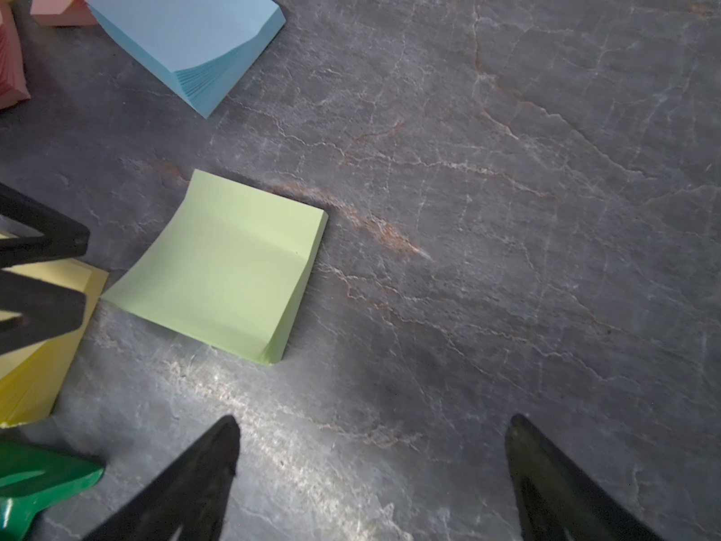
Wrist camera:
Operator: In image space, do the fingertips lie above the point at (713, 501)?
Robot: yes
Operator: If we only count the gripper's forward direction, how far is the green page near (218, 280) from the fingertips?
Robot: 80 mm
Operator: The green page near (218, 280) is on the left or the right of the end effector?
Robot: left
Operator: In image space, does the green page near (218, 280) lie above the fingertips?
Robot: yes
